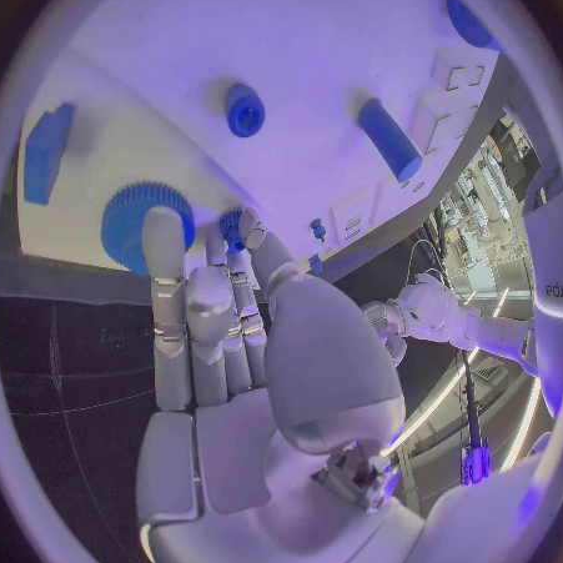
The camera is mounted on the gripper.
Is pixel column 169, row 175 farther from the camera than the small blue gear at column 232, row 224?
no
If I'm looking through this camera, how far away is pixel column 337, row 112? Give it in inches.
2.8 inches
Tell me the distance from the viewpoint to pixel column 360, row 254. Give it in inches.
17.0 inches
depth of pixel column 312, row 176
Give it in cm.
11.9 centimeters
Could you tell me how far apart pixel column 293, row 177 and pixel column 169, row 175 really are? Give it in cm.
8.0 centimeters
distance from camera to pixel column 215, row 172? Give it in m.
0.084 meters
